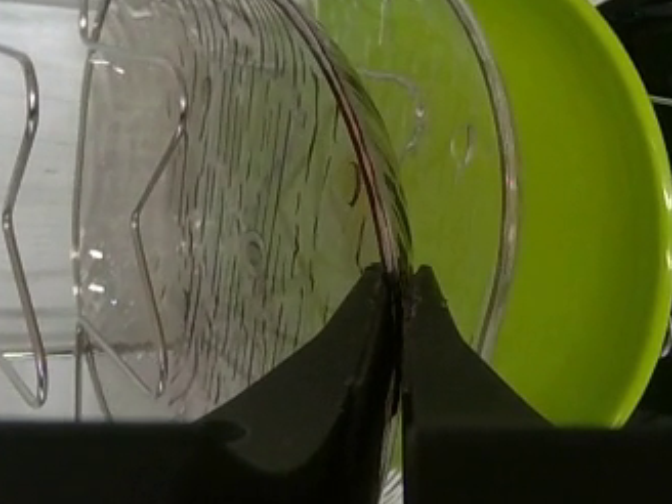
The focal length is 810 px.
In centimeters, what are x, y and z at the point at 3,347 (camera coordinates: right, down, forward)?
(-10.6, 3.0, 27.4)

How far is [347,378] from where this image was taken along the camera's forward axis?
3.70 inches

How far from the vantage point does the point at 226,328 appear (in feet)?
0.633

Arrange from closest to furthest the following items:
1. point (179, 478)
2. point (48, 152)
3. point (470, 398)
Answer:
point (179, 478)
point (470, 398)
point (48, 152)

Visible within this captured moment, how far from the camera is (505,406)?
0.084m

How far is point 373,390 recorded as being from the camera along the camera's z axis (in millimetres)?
91

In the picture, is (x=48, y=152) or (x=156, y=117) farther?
(x=48, y=152)

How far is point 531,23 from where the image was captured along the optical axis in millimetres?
180

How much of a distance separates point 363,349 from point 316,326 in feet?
0.227

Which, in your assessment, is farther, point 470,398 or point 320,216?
point 320,216

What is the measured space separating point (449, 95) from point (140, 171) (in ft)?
0.258

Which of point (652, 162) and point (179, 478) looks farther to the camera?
point (652, 162)

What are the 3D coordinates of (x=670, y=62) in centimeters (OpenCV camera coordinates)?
(10.1, -5.7, 22.9)

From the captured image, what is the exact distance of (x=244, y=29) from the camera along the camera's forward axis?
161 mm

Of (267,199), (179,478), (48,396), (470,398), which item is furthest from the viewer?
(48,396)

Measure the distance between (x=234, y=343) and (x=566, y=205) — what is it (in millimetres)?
83

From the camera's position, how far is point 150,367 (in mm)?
216

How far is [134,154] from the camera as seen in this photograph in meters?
0.200

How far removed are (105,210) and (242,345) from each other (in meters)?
0.056

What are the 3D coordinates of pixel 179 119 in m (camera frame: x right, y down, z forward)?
(-0.035, -0.030, 0.185)

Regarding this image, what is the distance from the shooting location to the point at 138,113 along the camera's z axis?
194 millimetres

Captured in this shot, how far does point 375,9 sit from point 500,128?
0.046m

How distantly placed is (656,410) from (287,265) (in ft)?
0.454
